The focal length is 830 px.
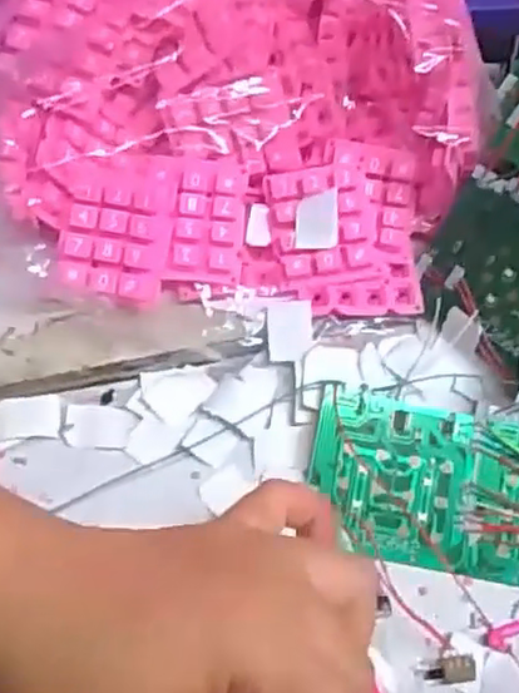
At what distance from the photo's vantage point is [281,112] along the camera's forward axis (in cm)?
38.3

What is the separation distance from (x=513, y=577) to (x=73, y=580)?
0.655 feet

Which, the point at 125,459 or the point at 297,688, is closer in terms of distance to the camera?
the point at 297,688

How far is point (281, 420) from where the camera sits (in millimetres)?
381

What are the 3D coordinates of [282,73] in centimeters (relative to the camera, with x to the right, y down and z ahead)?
(1.1, -13.0, 39.0)

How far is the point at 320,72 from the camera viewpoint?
1.328 feet

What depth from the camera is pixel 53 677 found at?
0.766 feet

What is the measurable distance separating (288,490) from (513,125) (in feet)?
0.661

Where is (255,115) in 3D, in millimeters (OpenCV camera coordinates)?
(-2, -107, 385)

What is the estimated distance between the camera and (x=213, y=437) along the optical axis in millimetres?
381

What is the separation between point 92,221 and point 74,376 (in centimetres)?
7.0

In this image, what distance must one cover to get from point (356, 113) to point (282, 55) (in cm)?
5.4

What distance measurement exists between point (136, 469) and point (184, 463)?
0.021 metres

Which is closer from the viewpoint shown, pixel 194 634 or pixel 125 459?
pixel 194 634

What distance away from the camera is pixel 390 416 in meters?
0.368

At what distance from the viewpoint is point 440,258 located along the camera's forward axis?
1.296 ft

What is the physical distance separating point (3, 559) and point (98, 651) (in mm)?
39

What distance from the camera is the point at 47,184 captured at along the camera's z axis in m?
0.382

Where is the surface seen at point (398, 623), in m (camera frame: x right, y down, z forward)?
(0.057, 0.112, 0.342)

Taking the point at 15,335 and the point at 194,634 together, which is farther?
the point at 15,335

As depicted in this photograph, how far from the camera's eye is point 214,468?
0.377 meters
